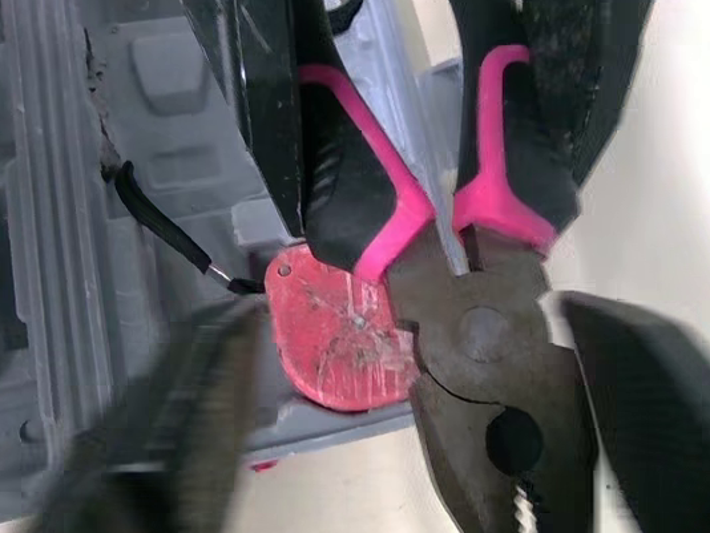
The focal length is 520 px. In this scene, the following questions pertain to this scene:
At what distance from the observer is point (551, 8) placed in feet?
0.283

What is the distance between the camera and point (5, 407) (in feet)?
0.529

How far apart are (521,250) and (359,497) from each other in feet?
0.398

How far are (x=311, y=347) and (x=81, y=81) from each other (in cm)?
12.1

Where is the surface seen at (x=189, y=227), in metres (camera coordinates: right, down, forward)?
(-0.057, -0.013, 0.180)

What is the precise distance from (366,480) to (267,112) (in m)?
0.137

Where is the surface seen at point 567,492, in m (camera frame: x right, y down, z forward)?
(0.032, 0.034, 0.076)

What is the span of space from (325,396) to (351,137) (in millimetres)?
97

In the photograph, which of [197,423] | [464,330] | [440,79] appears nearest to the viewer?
[197,423]

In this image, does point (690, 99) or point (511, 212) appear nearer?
point (511, 212)

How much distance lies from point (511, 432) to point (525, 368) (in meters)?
0.010

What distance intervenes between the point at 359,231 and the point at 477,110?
31 millimetres

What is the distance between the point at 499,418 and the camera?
80mm

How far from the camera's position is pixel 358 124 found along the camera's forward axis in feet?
0.292

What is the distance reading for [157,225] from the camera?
0.561ft

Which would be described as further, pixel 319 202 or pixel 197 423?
pixel 319 202

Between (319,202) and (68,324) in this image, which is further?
(68,324)

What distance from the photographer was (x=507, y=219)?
0.085 m

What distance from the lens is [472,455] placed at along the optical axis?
78mm

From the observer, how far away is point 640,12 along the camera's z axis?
80 millimetres

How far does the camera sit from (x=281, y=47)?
0.073 m

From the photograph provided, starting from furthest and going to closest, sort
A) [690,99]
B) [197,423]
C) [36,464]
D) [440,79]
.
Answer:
[690,99] > [440,79] > [36,464] > [197,423]

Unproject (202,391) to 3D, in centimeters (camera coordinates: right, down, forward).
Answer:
(-1.9, 1.6, 6.6)
